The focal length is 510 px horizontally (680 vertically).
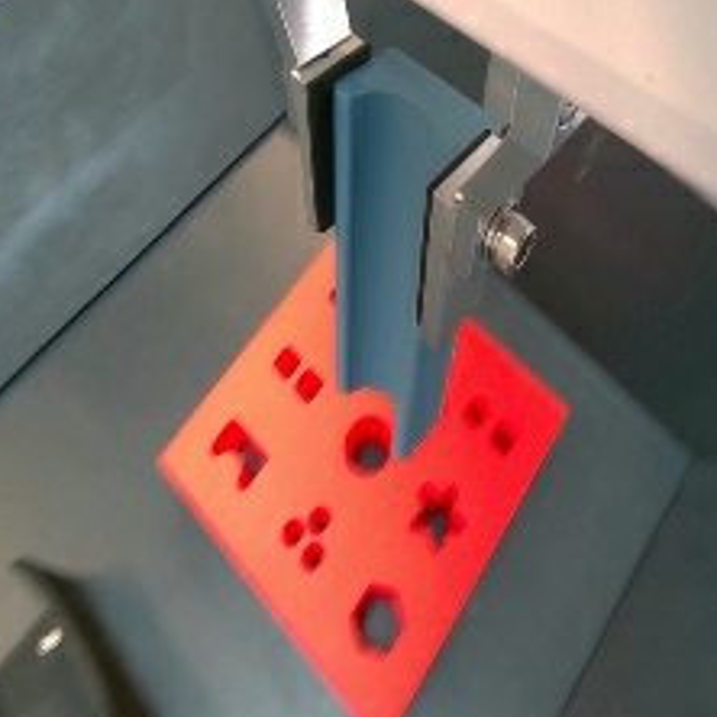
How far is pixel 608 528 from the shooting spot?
408 mm

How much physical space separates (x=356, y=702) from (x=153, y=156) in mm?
431

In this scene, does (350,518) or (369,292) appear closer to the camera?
(369,292)

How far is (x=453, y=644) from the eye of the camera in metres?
0.386

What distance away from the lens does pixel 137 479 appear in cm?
44.5

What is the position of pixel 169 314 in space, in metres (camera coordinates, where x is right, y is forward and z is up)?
(-0.187, 0.500, 0.032)

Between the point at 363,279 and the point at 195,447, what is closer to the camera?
the point at 363,279

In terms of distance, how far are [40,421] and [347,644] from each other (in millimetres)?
330

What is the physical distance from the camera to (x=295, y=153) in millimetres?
561

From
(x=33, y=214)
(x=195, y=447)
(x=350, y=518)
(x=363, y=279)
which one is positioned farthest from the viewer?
(x=33, y=214)

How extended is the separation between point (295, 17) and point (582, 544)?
0.387 m

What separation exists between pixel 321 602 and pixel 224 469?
0.107 metres

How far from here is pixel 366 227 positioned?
151mm

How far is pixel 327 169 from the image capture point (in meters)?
0.144

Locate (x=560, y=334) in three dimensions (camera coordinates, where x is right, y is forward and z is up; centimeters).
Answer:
(18.9, 46.9, 1.7)

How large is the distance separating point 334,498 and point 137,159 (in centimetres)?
33.8

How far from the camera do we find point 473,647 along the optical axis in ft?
1.262

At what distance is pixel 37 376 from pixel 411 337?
46.2cm

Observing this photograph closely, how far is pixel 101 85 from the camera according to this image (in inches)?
19.41

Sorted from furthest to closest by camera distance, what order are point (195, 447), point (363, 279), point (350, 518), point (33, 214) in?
point (33, 214) → point (195, 447) → point (350, 518) → point (363, 279)

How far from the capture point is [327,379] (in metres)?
0.412

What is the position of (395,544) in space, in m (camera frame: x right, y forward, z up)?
(0.027, 0.365, -0.101)

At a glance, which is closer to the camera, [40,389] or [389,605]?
[389,605]
